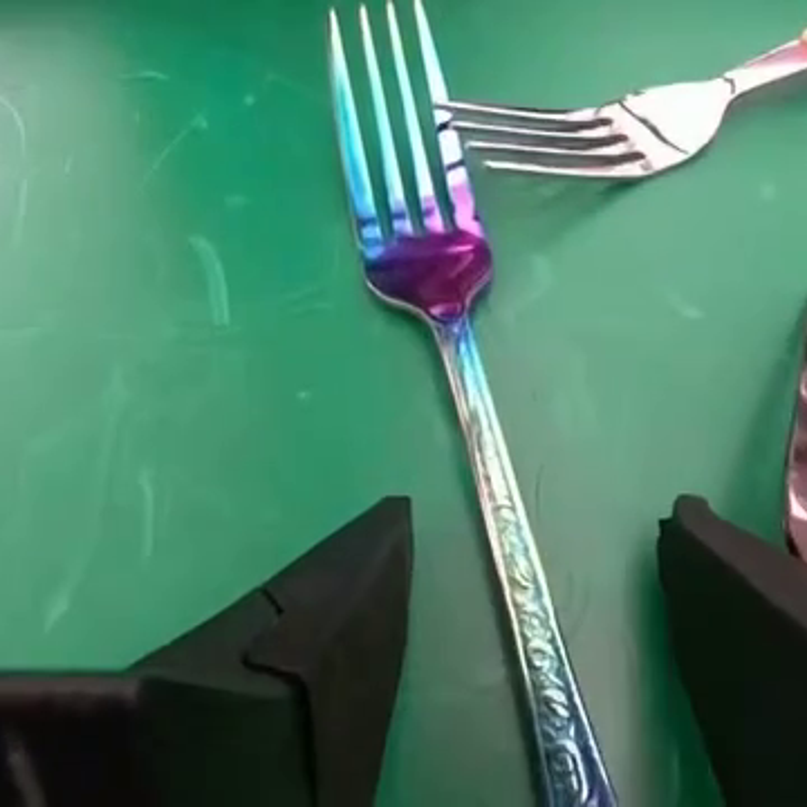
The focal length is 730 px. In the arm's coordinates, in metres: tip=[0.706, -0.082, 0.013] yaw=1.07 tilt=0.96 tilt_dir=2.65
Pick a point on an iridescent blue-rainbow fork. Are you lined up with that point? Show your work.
Iridescent blue-rainbow fork: pixel (456, 368)
Going straight down, the gripper lands at: (537, 530)
Gap right in the image ≈ -0.012 m
Gap up in the image ≈ 0.023 m
Image right, in the arm's axes = (cos(yaw), sin(yaw)) = (cos(1.07), sin(1.07)) = (0.480, 0.877)
Image up, in the arm's axes = (-sin(yaw), cos(yaw)) = (-0.877, 0.480)
Move = gap right × image right + gap up × image up = -0.012 × (0.480, 0.877) + 0.023 × (-0.877, 0.480) = (-0.026, 0.001) m
Target = tip + move = (0.706, -0.082) + (-0.026, 0.001) = (0.680, -0.081) m
Length of the move = √((-0.026)² + 0.001²) = 0.026 m
Lined up (within 0.02 m)? 0.026 ≥ 0.02, so no
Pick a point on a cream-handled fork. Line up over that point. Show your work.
Cream-handled fork: pixel (725, 90)
Going straight down, the gripper lands at: (537, 530)
Gap right in the image ≈ 0.041 m
Gap up in the image ≈ 0.089 m
Image right, in the arm's axes = (cos(yaw), sin(yaw)) = (cos(1.07), sin(1.07)) = (0.480, 0.877)
Image up, in the arm's axes = (-sin(yaw), cos(yaw)) = (-0.877, 0.480)
Move = gap right × image right + gap up × image up = 0.041 × (0.480, 0.877) + 0.089 × (-0.877, 0.480) = (-0.058, 0.079) m
Target = tip + move = (0.706, -0.082) + (-0.058, 0.079) = (0.648, -0.003) m
Length of the move = √((-0.058)² + 0.079²) = 0.098 m
Lined up to begin with (within 0.02 m)? 0.098 ≥ 0.02, so no
